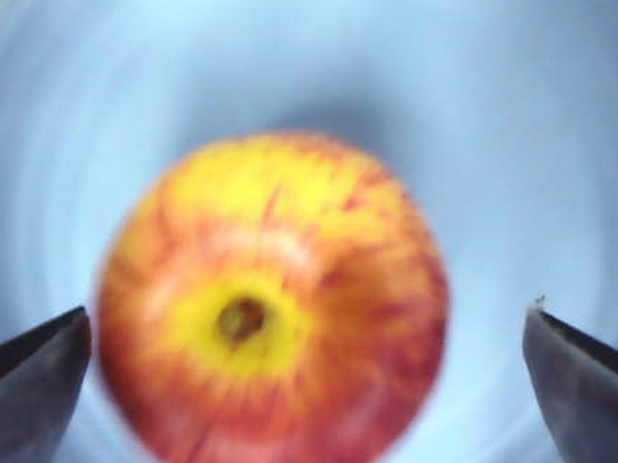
- lateral move to align with the apple seen at (x=271, y=310): 8 millimeters left
- depth of the blue plate seen at (x=528, y=52): 173 millimeters
- gripper lateral delta to the blue plate seen at (x=528, y=52): 59 millimeters right
